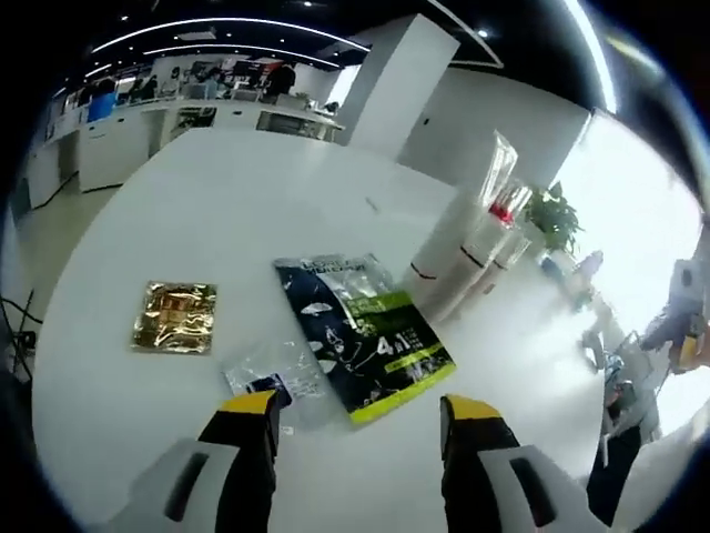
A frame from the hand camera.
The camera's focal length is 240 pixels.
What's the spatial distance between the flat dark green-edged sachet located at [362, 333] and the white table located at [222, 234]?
It's about 19.1 centimetres.
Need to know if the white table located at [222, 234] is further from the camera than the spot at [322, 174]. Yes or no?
no
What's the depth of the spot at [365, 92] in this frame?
Approximately 189.9 centimetres.
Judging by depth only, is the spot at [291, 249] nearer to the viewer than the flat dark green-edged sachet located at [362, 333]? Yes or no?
no
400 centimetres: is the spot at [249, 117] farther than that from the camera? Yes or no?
no
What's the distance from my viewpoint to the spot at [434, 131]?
Roughly 262.0 centimetres from the viewpoint.
